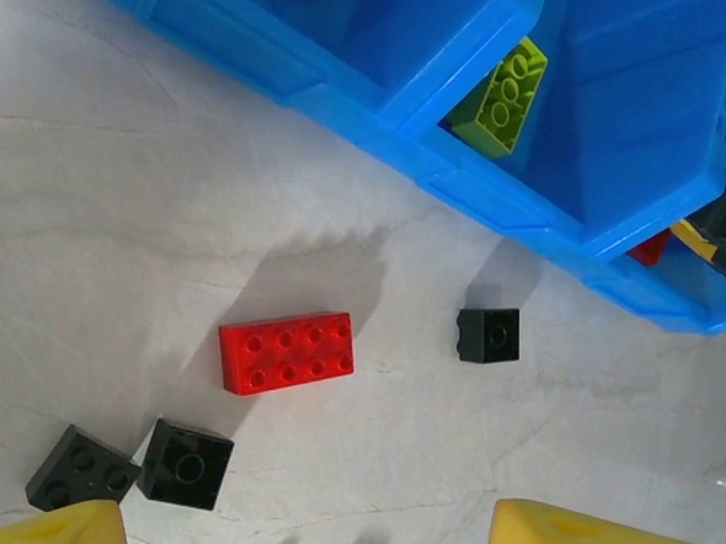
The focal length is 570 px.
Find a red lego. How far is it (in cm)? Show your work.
Position in the image: (291, 351)
Edges: (223, 362), (351, 346)
Apparent span = √((351 − 223)² + (362 − 346)²) = 129 px
Physical span ≈ 6.5 cm
Distance from the camera = focal length × physical span ÷ apparent span = 570 × 6.5 ÷ 129 = 28.7 cm
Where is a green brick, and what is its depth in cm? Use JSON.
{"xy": [489, 118], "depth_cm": 30.7}
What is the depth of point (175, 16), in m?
0.218
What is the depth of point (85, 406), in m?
0.245
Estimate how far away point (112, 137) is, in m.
0.246
